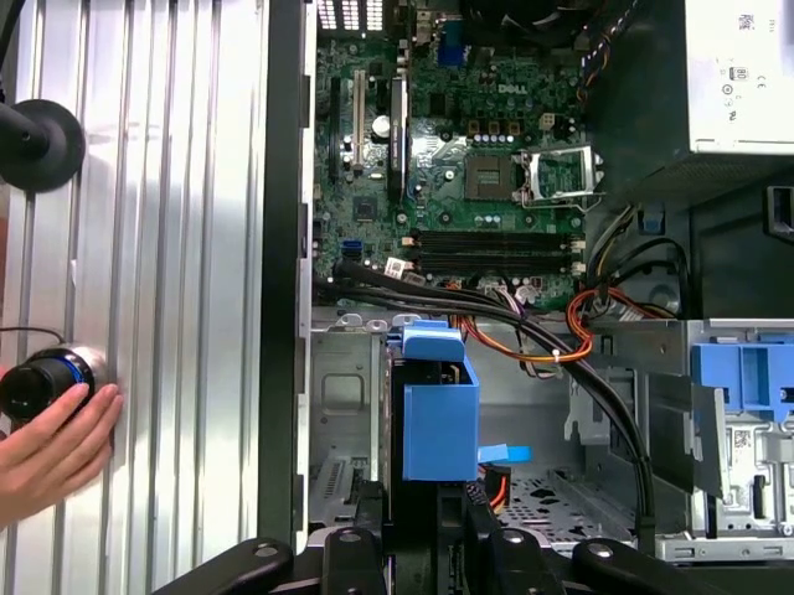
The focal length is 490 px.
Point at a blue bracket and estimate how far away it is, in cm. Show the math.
Position in the image: (753, 372)
Opposite edges: (742, 343), (742, 410)
Apparent size = 410 - 343 = 67 px
Actual size: about 3.9 cm
Depth = focal length * actual size / apparent size = 490 * 3.9 / 67 = 28.5 cm
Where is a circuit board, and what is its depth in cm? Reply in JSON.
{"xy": [480, 108], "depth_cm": 44.5}
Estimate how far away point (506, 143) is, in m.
0.444
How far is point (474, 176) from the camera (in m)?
0.439
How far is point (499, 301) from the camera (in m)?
0.381
